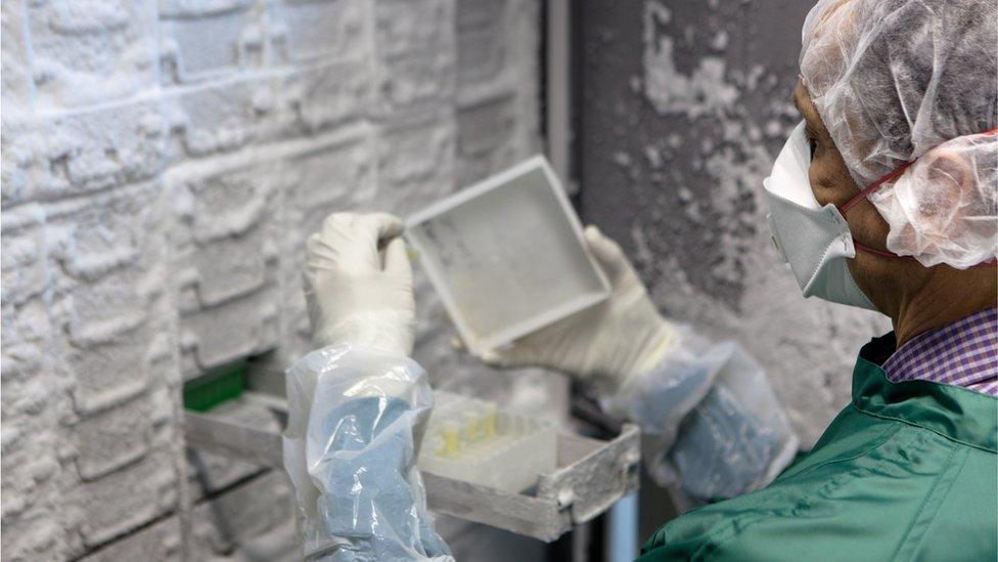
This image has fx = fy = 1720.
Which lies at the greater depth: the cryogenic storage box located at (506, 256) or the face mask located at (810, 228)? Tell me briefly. The cryogenic storage box is the more distant one.
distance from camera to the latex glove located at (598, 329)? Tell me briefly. Approximately 1.60 m.
